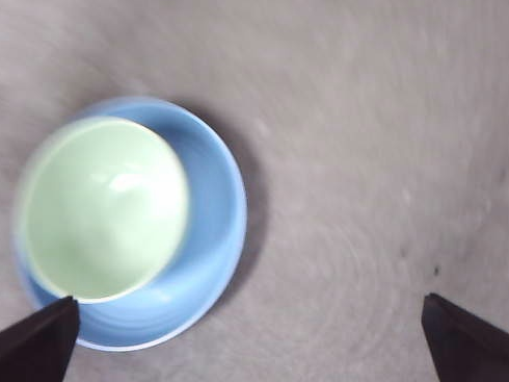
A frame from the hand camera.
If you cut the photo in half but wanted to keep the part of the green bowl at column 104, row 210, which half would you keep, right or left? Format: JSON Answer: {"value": "left"}
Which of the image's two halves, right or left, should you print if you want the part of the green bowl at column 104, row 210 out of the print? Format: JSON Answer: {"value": "right"}
